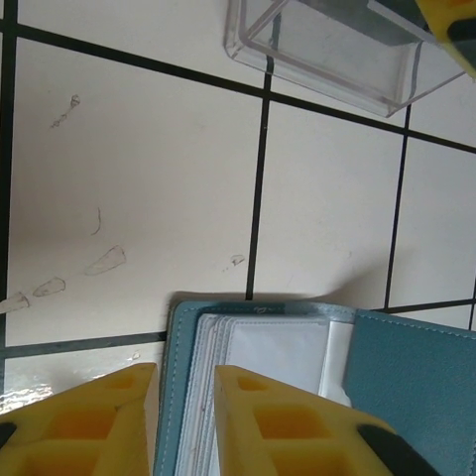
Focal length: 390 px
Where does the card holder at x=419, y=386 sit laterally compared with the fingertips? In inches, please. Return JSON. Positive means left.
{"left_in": -4.1}

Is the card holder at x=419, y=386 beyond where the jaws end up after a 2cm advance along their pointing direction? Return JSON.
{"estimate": true}

